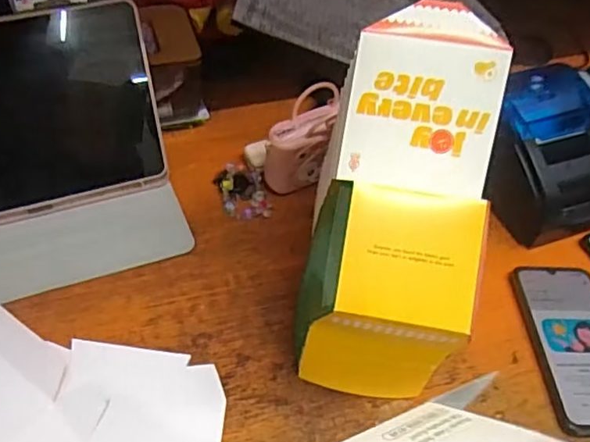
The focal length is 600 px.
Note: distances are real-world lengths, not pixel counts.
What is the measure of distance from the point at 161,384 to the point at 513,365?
32.4 cm

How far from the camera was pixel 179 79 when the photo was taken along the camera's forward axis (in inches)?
27.02

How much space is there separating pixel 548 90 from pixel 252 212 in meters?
0.353

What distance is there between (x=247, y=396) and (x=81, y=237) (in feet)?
0.791

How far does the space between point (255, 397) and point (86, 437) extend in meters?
0.145

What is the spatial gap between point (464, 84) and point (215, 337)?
0.990 ft

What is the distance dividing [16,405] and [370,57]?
1.295ft

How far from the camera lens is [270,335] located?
0.558m

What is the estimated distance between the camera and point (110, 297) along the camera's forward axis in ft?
1.844

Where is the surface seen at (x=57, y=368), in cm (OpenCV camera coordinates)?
(-20.5, 12.8, 49.7)

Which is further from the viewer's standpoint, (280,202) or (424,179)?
(280,202)

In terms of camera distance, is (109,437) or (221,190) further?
(221,190)

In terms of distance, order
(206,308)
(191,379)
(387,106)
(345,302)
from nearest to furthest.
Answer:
(345,302) < (387,106) < (191,379) < (206,308)

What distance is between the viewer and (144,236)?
2.003 ft

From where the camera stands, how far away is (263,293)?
0.587m

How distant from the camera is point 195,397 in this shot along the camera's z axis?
505 millimetres

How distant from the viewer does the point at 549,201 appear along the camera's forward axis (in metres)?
0.641

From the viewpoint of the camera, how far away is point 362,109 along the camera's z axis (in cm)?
45.4

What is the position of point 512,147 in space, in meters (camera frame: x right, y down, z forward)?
(0.225, -0.076, 0.649)

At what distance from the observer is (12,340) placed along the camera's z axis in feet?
1.664

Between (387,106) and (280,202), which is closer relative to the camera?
(387,106)

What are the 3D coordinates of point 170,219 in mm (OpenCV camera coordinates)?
(-132, -2, 628)

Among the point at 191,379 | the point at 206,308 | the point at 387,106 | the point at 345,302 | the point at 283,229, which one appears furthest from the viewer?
the point at 283,229
